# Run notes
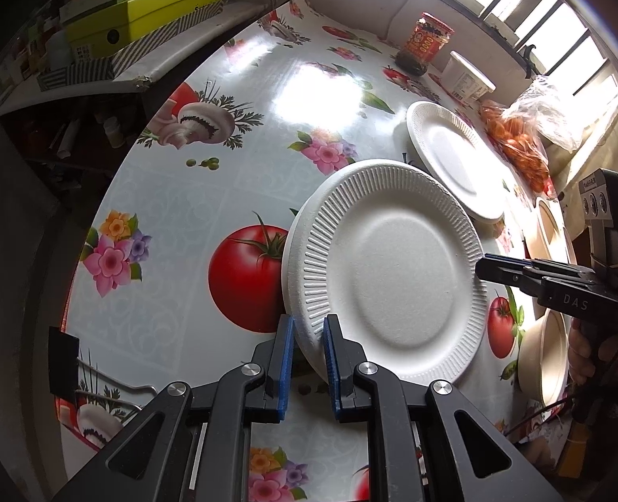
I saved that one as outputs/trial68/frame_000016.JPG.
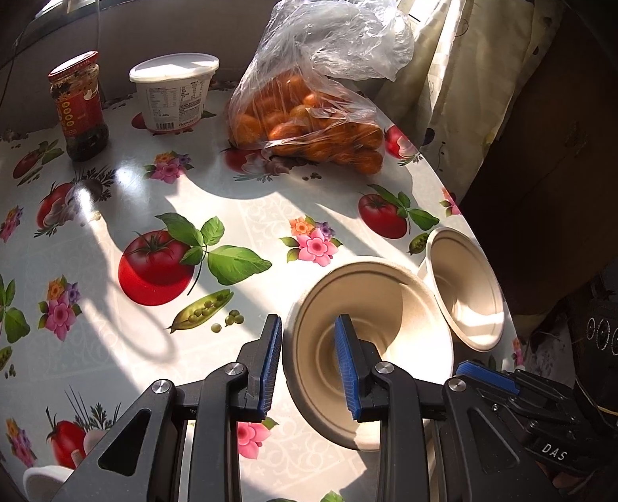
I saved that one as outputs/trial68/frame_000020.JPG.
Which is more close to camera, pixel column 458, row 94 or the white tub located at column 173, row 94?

the white tub located at column 173, row 94

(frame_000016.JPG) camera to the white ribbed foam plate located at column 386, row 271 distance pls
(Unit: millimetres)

157mm

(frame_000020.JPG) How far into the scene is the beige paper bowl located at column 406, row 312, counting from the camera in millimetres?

178mm

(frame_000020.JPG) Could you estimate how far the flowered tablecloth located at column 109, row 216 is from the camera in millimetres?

174mm

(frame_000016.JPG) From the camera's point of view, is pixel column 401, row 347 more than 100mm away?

yes

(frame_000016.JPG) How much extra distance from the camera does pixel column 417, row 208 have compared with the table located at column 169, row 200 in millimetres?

32mm

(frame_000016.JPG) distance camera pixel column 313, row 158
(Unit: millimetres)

187mm

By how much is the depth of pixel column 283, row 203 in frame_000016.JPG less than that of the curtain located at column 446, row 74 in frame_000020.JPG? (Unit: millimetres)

151mm

